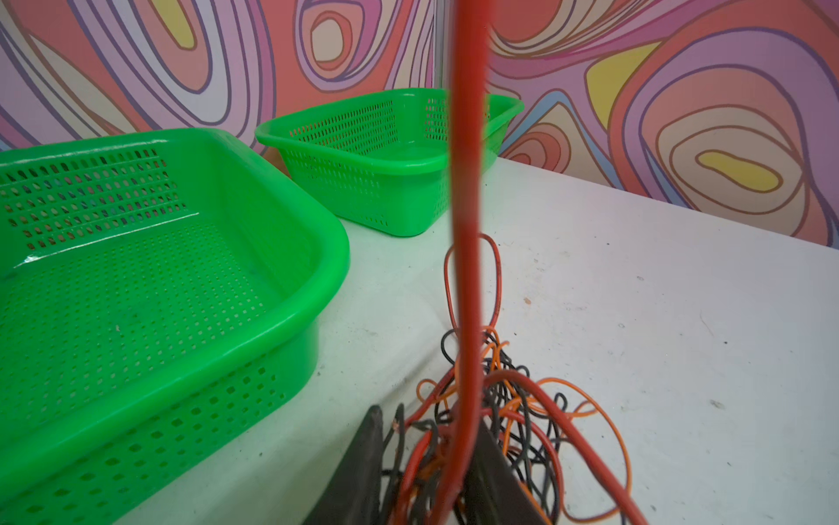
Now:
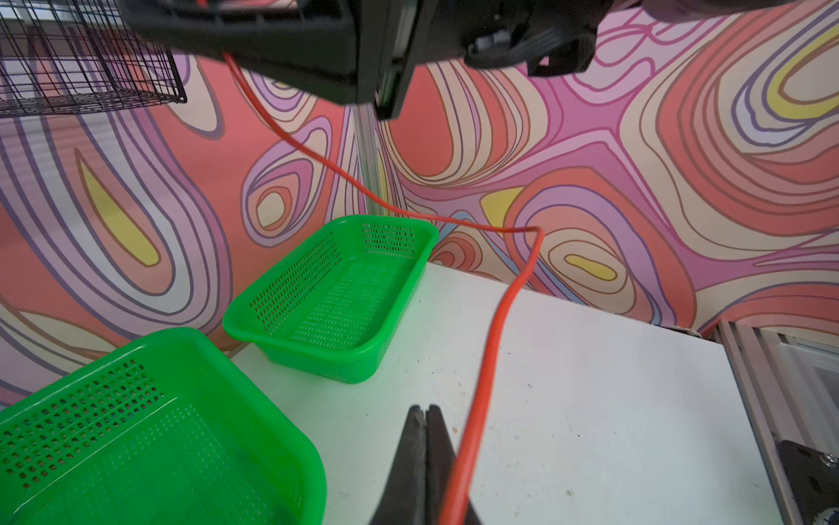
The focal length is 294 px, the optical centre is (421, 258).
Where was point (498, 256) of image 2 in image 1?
[593, 157]
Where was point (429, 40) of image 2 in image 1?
moved
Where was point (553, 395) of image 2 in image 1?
[678, 293]
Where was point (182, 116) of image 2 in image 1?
out of view
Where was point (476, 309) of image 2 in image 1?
[560, 200]
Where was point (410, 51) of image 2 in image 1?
moved
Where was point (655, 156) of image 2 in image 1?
out of view
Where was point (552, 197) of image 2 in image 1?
[706, 55]
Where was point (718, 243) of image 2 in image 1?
out of view
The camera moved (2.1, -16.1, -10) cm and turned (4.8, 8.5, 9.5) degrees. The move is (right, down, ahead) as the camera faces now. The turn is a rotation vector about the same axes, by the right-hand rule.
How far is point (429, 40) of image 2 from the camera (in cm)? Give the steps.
In image 1: it moved, so can't triangulate
Depth by eye ≈ 12.0 cm
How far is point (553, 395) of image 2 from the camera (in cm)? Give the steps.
In image 1: (678, 293)
Lens distortion: small, but non-square pixels can throw off triangulation
Depth by eye ≈ 41.1 cm
